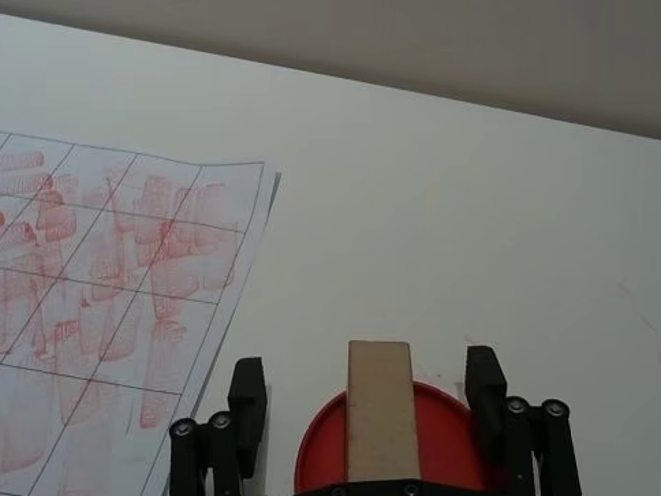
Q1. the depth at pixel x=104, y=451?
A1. 0.178m

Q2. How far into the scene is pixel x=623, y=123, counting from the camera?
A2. 0.321m

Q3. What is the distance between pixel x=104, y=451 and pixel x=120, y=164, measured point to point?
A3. 0.139m

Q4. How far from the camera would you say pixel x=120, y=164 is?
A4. 0.264m

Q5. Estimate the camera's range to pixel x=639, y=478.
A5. 0.184m

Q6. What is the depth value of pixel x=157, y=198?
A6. 0.251m

